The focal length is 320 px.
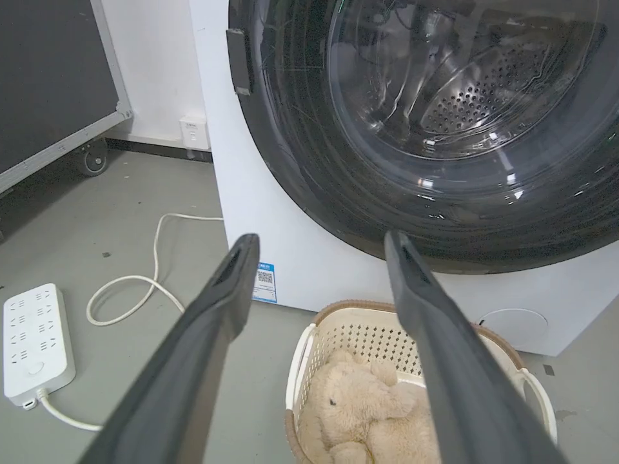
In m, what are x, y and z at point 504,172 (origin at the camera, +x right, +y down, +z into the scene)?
(0.246, -0.075, 0.380)

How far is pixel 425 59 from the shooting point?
0.347m

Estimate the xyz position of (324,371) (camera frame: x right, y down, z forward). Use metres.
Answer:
(0.021, 0.202, 0.460)

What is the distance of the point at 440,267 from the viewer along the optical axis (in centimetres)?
41.0

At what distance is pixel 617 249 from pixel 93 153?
4.347ft

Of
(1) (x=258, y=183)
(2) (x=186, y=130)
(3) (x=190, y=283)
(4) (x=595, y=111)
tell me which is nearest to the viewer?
(4) (x=595, y=111)

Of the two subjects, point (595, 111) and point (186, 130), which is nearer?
point (595, 111)

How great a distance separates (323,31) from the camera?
324 millimetres

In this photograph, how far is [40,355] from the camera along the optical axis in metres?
0.557

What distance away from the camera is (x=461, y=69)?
343 mm

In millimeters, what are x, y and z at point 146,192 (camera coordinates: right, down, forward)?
(-505, -122, 1006)

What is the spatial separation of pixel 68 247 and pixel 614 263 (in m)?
1.103

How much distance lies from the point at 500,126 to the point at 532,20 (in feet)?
0.376

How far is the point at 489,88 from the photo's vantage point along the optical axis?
1.138ft

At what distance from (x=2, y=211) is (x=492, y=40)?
126.1 centimetres

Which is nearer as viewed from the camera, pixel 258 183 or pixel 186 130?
pixel 258 183

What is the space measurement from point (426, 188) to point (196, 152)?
37.42 inches

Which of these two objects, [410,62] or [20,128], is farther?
[20,128]

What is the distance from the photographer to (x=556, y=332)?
0.500 m

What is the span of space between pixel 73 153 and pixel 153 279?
0.608 meters

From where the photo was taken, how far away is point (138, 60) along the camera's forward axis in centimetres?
98.6

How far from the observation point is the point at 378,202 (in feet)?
1.289

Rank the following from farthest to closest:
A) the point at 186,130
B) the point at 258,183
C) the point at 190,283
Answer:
the point at 186,130 > the point at 190,283 > the point at 258,183
